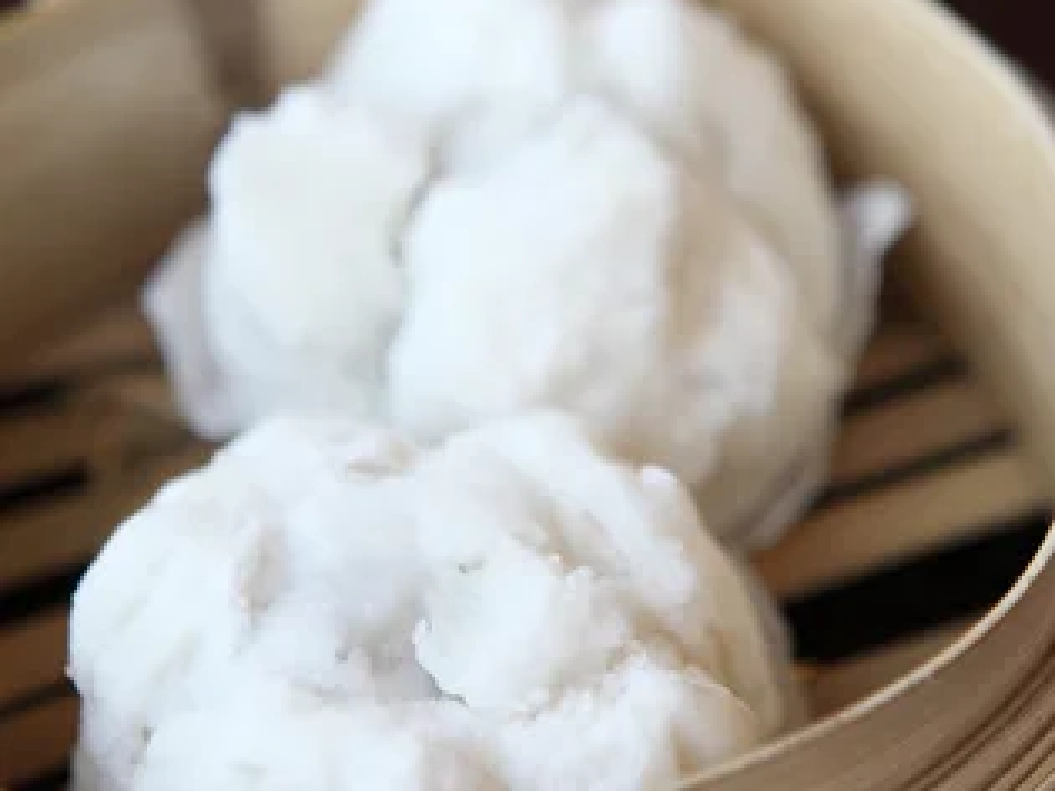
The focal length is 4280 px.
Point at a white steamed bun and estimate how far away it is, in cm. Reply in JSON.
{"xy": [537, 236], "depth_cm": 42.6}
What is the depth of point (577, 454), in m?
0.403
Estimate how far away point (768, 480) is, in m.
0.437
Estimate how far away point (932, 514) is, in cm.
44.3
